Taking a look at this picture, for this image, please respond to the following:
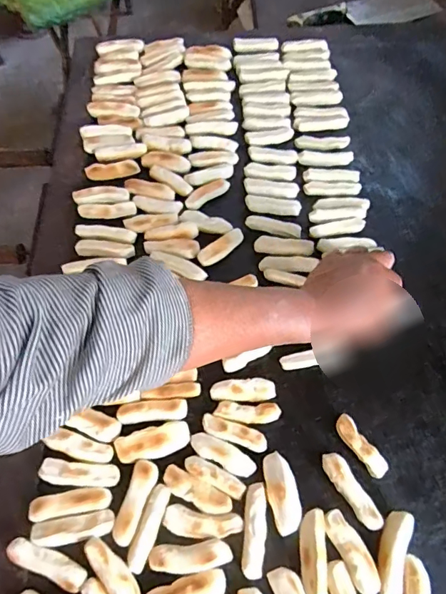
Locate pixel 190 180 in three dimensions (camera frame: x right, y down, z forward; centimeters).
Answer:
(-4.2, -15.4, 61.1)

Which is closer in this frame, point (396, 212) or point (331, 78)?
point (396, 212)

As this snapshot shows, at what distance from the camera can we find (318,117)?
66.8cm

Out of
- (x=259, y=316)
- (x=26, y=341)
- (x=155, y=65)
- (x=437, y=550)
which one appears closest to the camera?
(x=26, y=341)

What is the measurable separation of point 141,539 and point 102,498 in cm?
5.1

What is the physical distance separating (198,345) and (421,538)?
27.7 centimetres

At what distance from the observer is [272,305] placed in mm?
372

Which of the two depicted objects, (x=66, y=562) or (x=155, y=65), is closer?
(x=66, y=562)

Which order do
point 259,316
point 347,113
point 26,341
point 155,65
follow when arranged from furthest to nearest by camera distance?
point 155,65 → point 347,113 → point 259,316 → point 26,341

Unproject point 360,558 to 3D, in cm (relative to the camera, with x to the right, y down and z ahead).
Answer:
(11.6, 21.9, 38.9)

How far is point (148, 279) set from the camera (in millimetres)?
327

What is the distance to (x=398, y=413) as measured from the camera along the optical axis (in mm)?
467

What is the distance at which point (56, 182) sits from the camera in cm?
67.1

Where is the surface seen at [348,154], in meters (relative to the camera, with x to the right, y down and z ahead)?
(0.173, -0.197, 0.634)

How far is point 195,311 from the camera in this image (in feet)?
1.11

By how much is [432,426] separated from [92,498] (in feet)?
1.09

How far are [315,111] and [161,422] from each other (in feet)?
1.61

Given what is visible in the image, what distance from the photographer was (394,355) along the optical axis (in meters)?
0.49

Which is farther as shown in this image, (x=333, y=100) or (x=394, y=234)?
(x=333, y=100)

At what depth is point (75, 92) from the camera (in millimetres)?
738

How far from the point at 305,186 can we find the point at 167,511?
16.39 inches

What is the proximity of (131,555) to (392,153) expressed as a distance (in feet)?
1.91

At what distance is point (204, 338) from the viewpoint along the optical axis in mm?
345
